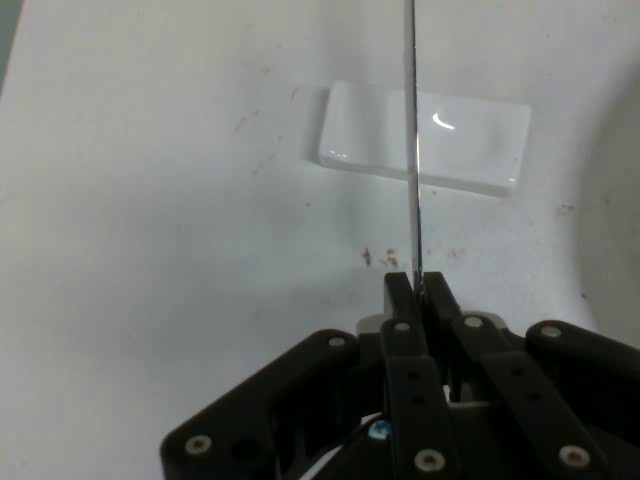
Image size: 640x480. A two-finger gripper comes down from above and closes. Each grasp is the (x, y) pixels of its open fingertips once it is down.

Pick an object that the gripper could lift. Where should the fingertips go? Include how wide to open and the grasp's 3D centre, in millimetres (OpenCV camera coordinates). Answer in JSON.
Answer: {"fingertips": [[309, 128], [541, 147]], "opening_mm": 88, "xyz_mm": [39, -39, 232]}

